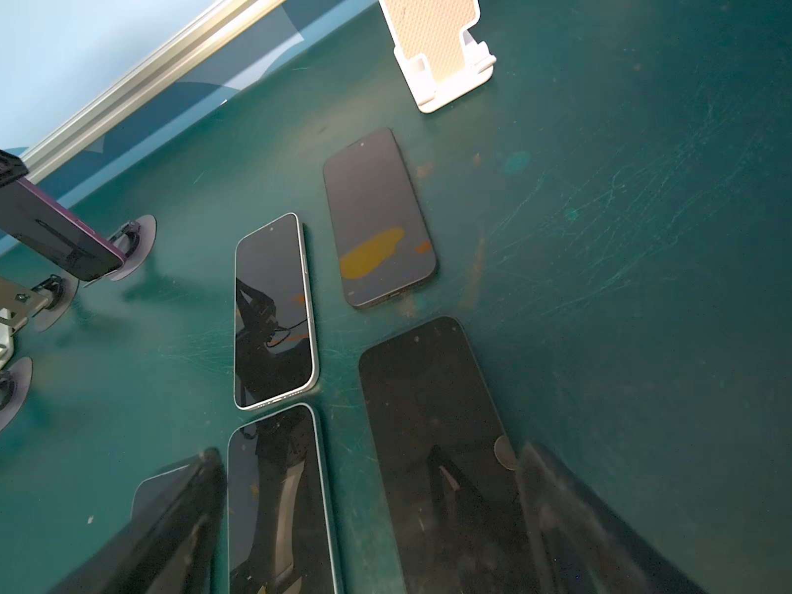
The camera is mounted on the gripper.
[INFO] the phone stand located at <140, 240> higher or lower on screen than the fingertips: Higher.
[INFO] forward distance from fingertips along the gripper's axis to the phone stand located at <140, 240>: 32.6cm.
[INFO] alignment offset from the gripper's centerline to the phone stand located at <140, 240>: Left by 27.4cm; down by 6.4cm.
